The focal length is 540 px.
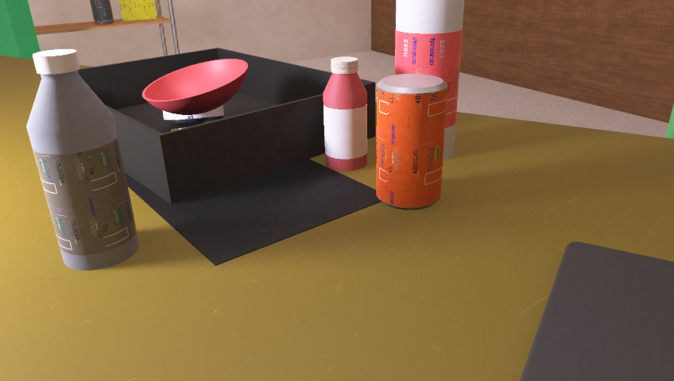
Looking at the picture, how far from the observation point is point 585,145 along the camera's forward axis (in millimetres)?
687

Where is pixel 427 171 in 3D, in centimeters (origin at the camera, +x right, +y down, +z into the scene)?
(8.6, -1.8, 51.4)

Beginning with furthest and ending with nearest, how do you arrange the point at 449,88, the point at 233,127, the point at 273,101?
the point at 273,101, the point at 449,88, the point at 233,127

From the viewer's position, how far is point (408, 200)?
1.717 ft

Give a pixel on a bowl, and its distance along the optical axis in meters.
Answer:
[197,84], 0.747 meters

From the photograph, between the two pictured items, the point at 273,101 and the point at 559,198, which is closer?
the point at 559,198

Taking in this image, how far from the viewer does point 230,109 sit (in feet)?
2.852

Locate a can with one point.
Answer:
(410, 140)

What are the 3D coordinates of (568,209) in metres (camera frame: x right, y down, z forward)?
(0.226, 0.019, 0.526)

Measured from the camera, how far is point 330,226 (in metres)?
0.507

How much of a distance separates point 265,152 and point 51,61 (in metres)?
0.263

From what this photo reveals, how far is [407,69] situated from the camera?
2.020ft

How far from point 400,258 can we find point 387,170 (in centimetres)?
10.3

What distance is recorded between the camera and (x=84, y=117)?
0.406 metres

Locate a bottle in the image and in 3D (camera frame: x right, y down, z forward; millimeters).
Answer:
(80,166), at (-196, -19, 412)

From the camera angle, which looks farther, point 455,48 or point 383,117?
point 455,48

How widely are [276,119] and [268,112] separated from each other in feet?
0.048

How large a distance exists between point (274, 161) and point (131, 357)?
1.053 feet

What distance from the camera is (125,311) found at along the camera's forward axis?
396mm

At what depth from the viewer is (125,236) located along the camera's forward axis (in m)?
0.456
